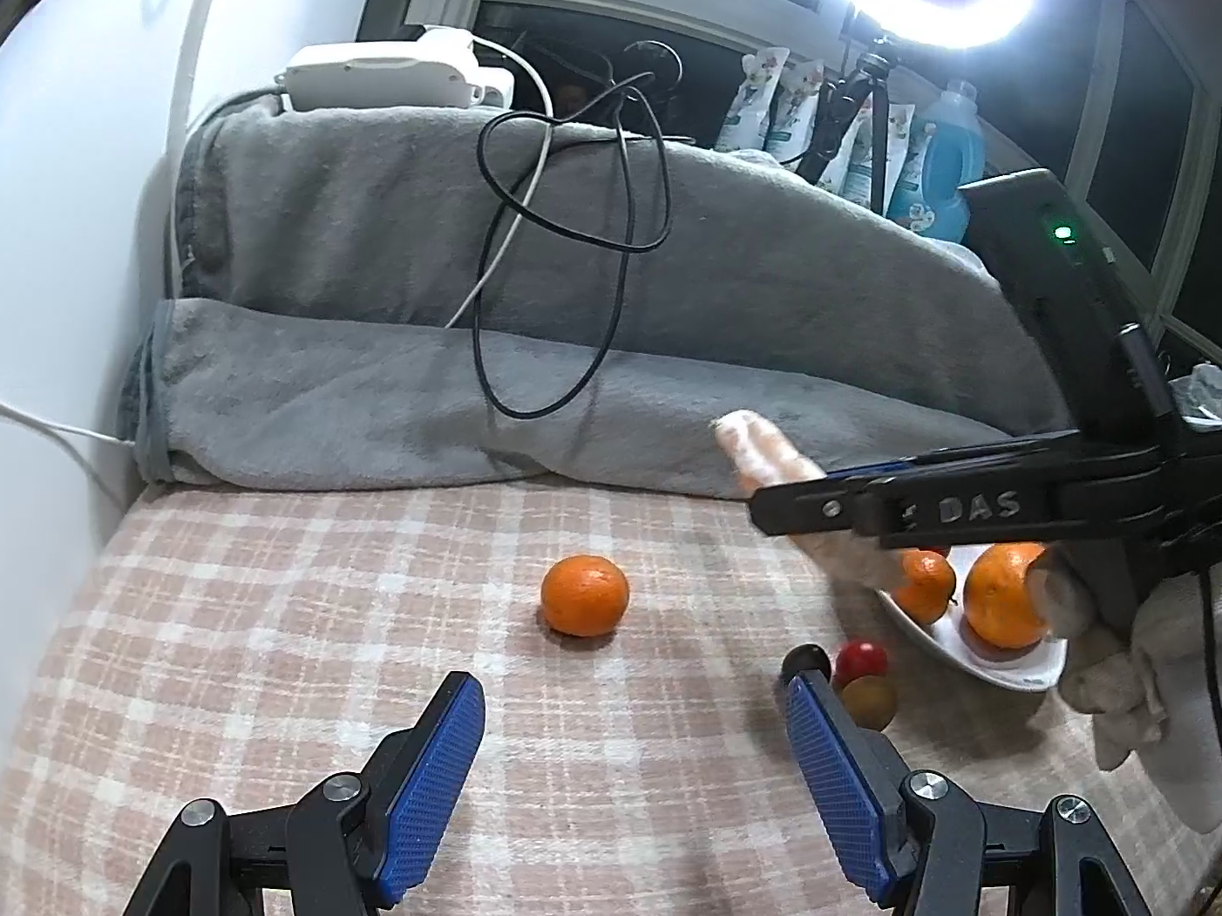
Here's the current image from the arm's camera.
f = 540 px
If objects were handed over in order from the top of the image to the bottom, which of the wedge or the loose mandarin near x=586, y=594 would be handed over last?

the loose mandarin

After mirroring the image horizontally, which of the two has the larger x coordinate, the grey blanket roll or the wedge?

the grey blanket roll

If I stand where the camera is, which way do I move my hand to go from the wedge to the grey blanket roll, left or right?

left

